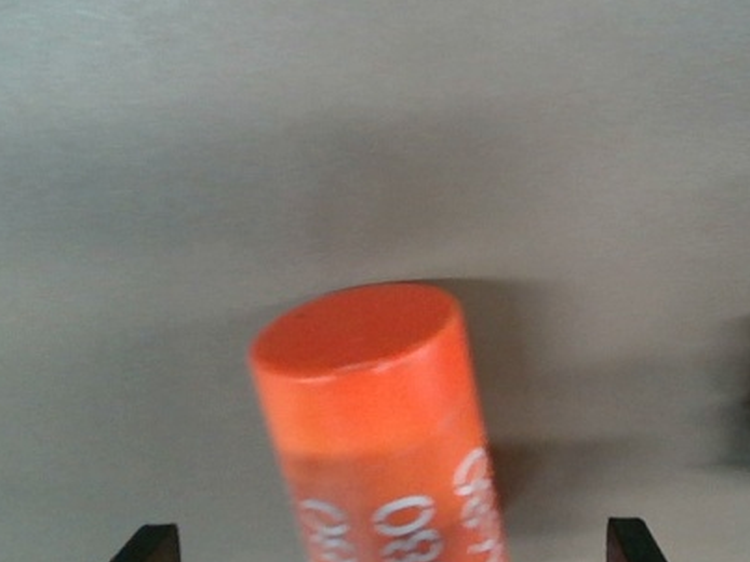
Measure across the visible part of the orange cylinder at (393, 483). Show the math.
Actual size: about 4.3 cm
Edge pixels: (295, 506), (487, 463)
Size in the image = sqrt((487 - 295)^2 + (506 - 463)^2) = 197 px
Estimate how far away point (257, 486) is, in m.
0.197
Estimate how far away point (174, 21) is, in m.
0.156
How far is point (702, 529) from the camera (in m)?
0.189
